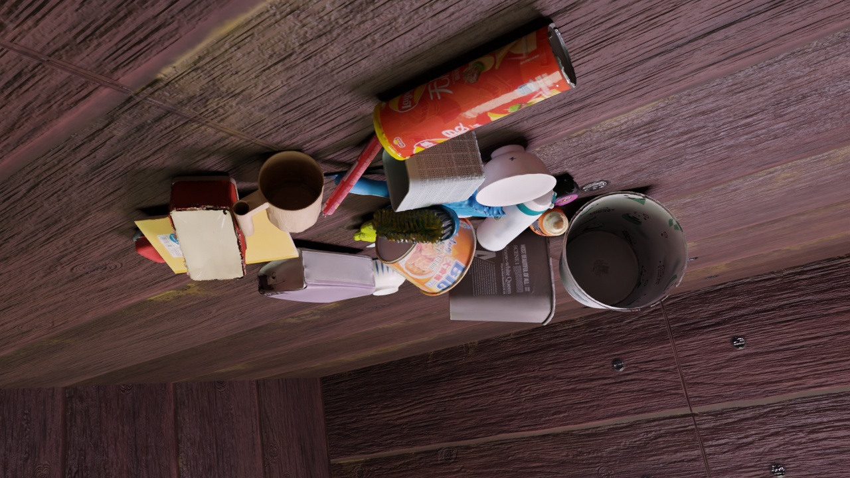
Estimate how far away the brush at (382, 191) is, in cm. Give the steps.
Edge pixels: (335, 183), (502, 210)
True size across the view ≈ 25.8 cm
Apparent size = √((502 − 335)² + (210 − 183)²) = 169 px
Focal length ≈ 610 px
Depth = focal length × true size / apparent size = 610 × 25.8 / 169 = 93.1 cm
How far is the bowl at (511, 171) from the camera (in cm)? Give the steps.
Edge pixels: (481, 183), (556, 183)
True size across the view ≈ 10.9 cm
Apparent size = 556 − 481 = 75 px
Depth = focal length × true size / apparent size = 610 × 10.9 / 75 = 88.7 cm
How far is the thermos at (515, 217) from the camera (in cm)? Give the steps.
Edge pixels: (485, 249), (553, 191)
True size across the view ≈ 16.1 cm
Apparent size = √((553 − 485)² + (249 − 191)²) = 89 px
Depth = focal length × true size / apparent size = 610 × 16.1 / 89 = 110.3 cm
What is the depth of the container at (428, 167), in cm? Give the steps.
Edge pixels: (387, 184), (482, 162)
True size across the view ≈ 13.0 cm
Apparent size = √((482 − 387)² + (184 − 162)²) = 98 px
Depth = focal length × true size / apparent size = 610 × 13.0 / 98 = 80.9 cm
